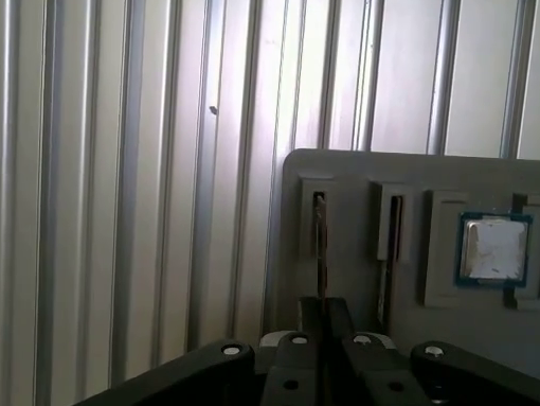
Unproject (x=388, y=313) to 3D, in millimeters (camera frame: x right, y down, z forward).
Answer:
(59, 55, 206)

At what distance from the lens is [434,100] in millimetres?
211

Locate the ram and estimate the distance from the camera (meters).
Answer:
(320, 239), 0.202 meters

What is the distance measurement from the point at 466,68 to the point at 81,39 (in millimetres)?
197

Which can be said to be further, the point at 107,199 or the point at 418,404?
the point at 107,199

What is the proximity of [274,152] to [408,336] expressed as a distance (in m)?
0.119

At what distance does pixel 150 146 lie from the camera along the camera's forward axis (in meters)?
0.217

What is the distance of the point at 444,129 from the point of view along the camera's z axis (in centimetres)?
21.2

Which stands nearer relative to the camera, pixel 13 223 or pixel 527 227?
pixel 527 227

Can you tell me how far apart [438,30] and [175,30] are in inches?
5.28

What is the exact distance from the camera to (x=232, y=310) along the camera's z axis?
22.5 centimetres

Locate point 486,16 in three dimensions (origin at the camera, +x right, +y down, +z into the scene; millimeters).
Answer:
(111, -96, 206)

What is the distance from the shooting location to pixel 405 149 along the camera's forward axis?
21.3 centimetres

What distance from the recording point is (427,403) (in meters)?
0.082

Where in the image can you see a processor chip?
[492,248]

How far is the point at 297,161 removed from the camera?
0.684ft

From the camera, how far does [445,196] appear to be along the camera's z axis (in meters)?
0.200

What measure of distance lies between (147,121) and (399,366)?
0.553 feet
